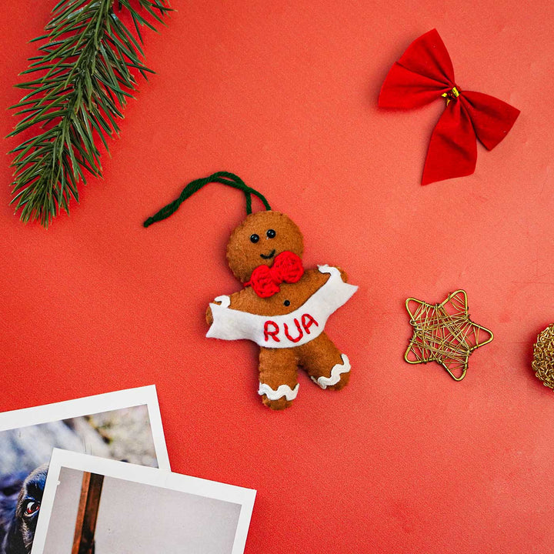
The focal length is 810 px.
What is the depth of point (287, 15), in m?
0.462
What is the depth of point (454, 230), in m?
0.468
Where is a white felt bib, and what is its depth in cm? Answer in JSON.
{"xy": [283, 324], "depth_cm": 43.3}
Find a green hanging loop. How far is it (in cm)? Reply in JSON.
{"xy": [202, 182], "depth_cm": 45.1}
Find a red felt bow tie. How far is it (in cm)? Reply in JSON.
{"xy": [458, 111], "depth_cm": 46.0}
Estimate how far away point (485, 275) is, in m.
0.467
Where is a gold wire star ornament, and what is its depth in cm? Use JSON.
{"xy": [444, 334], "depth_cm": 46.2}
